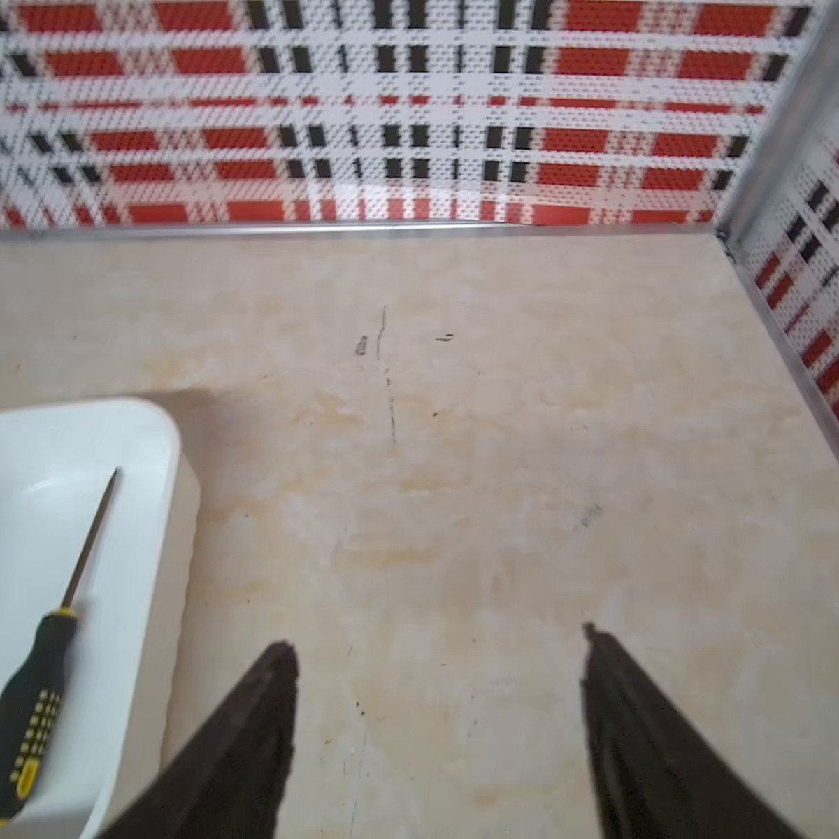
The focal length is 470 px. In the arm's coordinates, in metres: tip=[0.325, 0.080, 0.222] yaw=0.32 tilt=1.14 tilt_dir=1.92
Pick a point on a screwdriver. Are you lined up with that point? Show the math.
Screwdriver: at (8, 758)
Where the gripper would land if lowered vertically: (460, 759)
Error right in the picture ≈ -0.224 m
Error up in the picture ≈ 0.001 m
Picture right, in the arm's axes = (cos(yaw), sin(yaw)) = (cos(0.32), sin(0.32)) = (0.949, 0.315)
Picture up, in the arm's axes = (-sin(yaw), cos(yaw)) = (-0.315, 0.949)
Move = error right × picture right + error up × picture up = -0.224 × (0.949, 0.315) + 0.001 × (-0.315, 0.949) = (-0.213, -0.070) m
Target = tip + move = (0.325, 0.080) + (-0.213, -0.070) = (0.112, 0.010) m
Distance to move = √((-0.213)² + (-0.070)²) = 0.224 m
Lined up (within 0.02 m)? 0.224 ≥ 0.02, so no
